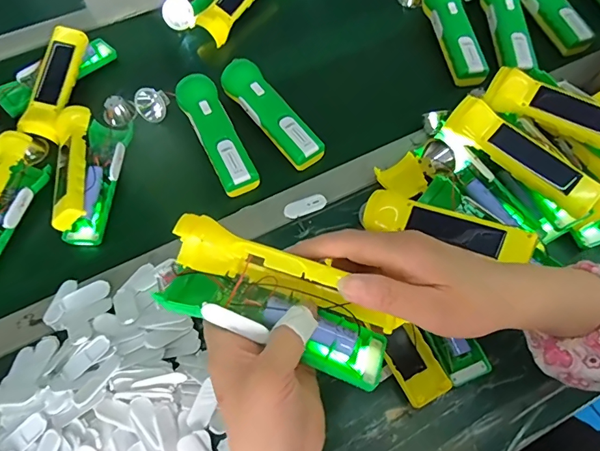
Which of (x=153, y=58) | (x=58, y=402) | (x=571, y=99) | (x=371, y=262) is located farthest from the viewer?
(x=153, y=58)

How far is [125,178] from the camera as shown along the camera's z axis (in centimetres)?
55.0

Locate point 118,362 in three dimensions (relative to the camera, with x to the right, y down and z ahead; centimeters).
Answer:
(-16.4, 12.4, 39.1)

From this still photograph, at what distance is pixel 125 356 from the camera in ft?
1.30

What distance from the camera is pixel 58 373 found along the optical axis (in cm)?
39.8

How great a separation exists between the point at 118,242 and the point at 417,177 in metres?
0.35

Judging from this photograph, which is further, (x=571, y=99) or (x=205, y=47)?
(x=205, y=47)

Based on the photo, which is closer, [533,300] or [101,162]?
[533,300]

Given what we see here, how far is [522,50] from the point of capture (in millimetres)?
572

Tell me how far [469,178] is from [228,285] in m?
0.30

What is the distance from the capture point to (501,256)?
399 millimetres

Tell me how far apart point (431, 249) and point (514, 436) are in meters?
0.24

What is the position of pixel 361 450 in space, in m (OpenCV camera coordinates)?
(0.055, 0.201, 0.387)

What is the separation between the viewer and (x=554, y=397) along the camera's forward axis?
396 mm

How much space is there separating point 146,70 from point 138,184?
0.735 ft

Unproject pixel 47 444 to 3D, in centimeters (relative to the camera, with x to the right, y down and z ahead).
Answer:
(-21.2, 18.4, 36.4)

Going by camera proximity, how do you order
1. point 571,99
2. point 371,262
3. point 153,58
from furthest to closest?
1. point 153,58
2. point 571,99
3. point 371,262

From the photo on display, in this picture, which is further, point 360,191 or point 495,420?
point 360,191

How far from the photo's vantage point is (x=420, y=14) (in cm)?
66.7

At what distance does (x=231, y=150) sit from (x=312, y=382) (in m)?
0.30

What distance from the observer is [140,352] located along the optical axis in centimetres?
40.0

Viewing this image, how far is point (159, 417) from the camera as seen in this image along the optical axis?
1.245 feet

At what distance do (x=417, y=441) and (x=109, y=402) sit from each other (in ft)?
0.90
